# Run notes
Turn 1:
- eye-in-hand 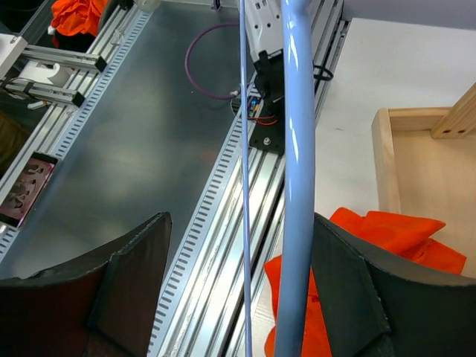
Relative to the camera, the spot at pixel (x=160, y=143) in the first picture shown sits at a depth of 599 millimeters.
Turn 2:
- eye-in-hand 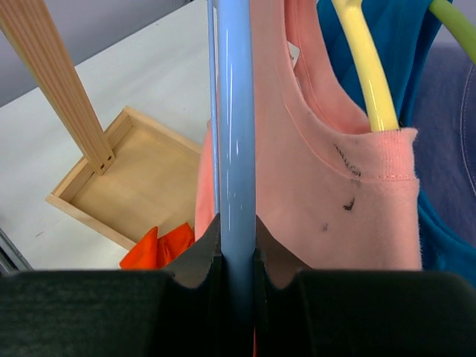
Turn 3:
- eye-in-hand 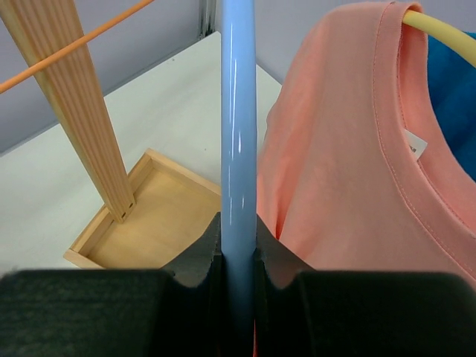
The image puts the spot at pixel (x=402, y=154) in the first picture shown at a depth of 492 millimeters.
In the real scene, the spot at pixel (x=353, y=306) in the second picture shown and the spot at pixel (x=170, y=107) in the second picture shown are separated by 686 millimeters, point to point.
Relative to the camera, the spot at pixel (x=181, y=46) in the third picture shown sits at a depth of 798 millimeters.
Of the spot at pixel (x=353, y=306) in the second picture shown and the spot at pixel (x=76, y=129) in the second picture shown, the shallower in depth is the spot at pixel (x=353, y=306) in the second picture shown.
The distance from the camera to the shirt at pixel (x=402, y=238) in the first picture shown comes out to 351 millimeters.
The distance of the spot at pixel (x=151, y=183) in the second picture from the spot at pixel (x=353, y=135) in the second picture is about 522 millimeters.
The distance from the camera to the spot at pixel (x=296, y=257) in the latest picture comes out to 88 millimeters.
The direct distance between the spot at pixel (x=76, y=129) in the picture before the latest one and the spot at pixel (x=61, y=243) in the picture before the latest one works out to 233 millimeters.
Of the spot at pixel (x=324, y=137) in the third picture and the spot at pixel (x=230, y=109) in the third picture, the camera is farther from the spot at pixel (x=324, y=137) in the third picture.
